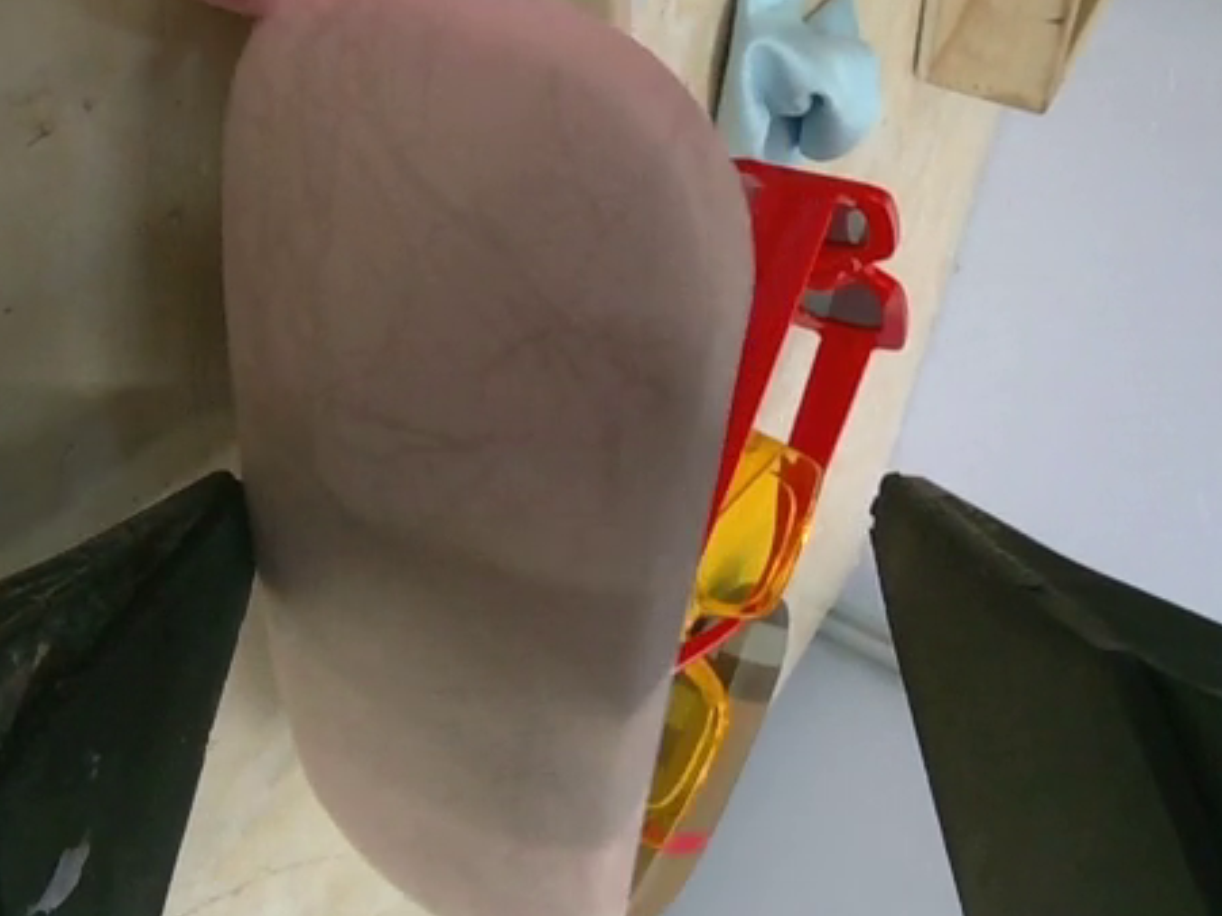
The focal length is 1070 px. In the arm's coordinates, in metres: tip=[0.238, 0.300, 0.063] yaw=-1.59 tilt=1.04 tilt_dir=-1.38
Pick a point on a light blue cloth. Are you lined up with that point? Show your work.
Light blue cloth: pixel (800, 96)
Going straight down, the gripper lands at: (302, 368)
Error right in the picture ≈ 0.148 m
Error up in the picture ≈ -0.008 m, after correcting for the viewing angle (in raw pixels, the point is above the landing spot)
Picture right, in the arm's axes = (cos(yaw), sin(yaw)) = (cos(-1.59), sin(-1.59)) = (-0.019, -1.000)
Picture up, in the arm's axes = (-sin(yaw), cos(yaw)) = (1.000, -0.019)
Move = error right · picture right + error up · picture up = 0.148 · (-0.019, -1.000) + (-0.008) · (1.000, -0.019) = (-0.011, -0.148) m
Target = tip + move = (0.238, 0.300) + (-0.011, -0.148) = (0.227, 0.152) m
Length of the move = √((-0.011)² + (-0.148)²) = 0.148 m
Lined up (within 0.02 m)? 0.148 ≥ 0.02, so no
